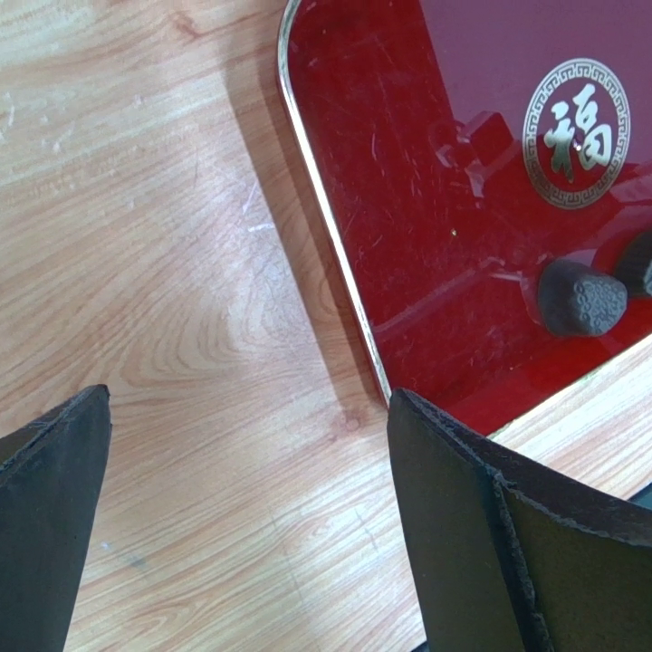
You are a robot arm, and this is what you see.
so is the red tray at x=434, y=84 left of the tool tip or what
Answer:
no
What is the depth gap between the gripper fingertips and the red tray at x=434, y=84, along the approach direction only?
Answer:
11.1cm
